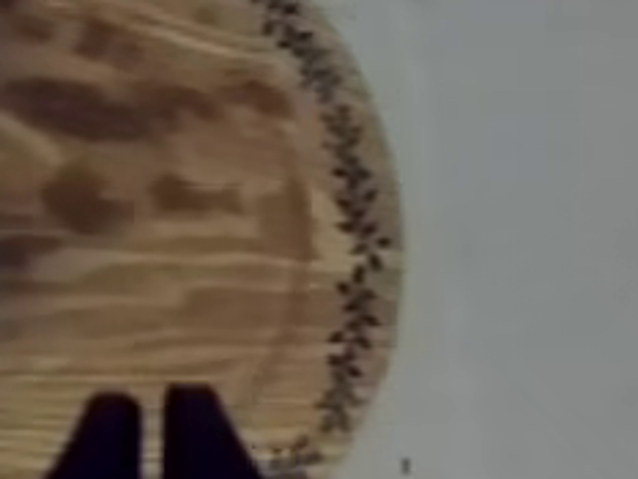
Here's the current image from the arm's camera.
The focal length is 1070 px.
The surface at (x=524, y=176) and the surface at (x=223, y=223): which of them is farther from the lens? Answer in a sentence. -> Of the surface at (x=524, y=176) and the surface at (x=223, y=223), the one sitting further away is the surface at (x=524, y=176).
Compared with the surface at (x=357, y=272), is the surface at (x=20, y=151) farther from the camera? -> Nope.
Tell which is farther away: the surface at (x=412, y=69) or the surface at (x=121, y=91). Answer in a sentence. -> From the camera's viewpoint, the farther of the surface at (x=412, y=69) and the surface at (x=121, y=91) is the surface at (x=412, y=69).
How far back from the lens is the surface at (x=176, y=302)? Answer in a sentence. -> Along the camera's viewing axis, the surface at (x=176, y=302) is 0.437 m out.
